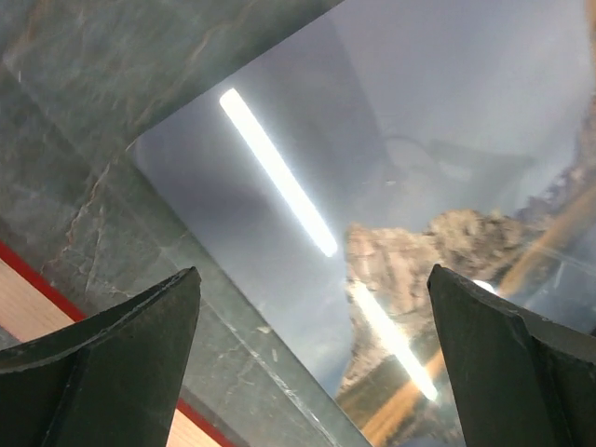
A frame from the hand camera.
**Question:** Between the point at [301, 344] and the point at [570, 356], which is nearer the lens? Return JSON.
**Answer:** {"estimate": "point at [570, 356]"}

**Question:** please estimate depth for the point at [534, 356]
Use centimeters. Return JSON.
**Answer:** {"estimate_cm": 7.5}

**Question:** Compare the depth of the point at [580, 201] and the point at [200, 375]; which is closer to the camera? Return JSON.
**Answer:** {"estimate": "point at [200, 375]"}

